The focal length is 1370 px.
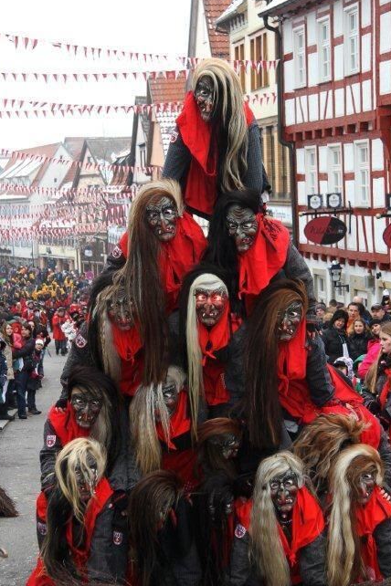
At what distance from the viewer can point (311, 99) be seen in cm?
2924

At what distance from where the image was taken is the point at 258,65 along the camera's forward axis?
2963 cm

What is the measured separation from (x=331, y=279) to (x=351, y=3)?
579cm

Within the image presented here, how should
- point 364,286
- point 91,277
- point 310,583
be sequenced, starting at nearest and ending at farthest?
point 310,583, point 364,286, point 91,277

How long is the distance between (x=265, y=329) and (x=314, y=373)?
485 mm

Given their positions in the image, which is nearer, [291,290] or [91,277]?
[291,290]

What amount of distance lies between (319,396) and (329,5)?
20530 mm

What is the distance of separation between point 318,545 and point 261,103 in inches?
1078

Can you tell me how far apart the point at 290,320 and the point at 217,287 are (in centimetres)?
45

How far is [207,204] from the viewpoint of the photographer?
8.36 metres

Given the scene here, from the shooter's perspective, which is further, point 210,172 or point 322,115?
point 322,115

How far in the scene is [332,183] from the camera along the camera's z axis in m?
28.7

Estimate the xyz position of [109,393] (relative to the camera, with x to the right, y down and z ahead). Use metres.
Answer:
(-0.50, 0.58, 7.95)

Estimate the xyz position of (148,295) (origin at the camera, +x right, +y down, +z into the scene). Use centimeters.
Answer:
(-27, 1, 788)

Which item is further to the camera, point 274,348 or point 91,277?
point 91,277

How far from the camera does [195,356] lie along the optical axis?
778 centimetres

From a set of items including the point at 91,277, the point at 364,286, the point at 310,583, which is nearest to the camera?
the point at 310,583

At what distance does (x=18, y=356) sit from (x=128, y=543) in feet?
44.7

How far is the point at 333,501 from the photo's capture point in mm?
7609

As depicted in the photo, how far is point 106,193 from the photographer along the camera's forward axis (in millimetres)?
62798

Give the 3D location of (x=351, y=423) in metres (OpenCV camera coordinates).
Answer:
(0.90, 0.76, 7.92)

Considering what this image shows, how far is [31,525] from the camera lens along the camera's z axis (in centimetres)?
1138

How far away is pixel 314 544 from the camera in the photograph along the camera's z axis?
24.4 feet
